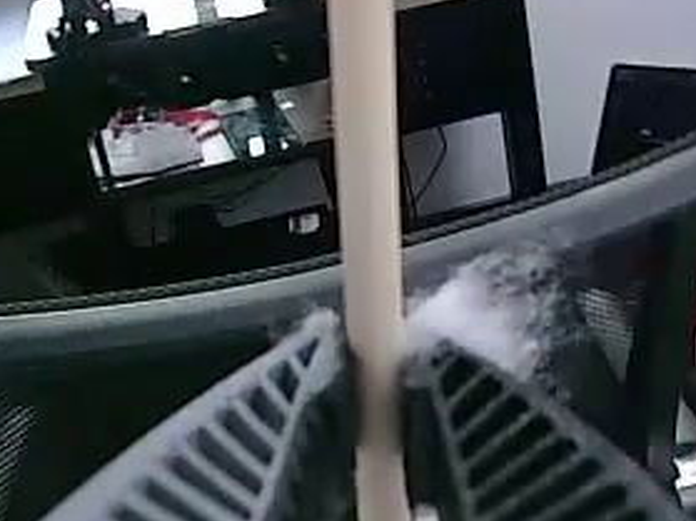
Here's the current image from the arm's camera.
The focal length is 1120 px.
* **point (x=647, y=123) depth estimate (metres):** 1.54
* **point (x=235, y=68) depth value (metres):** 1.36
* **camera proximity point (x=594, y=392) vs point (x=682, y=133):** point (x=594, y=392)
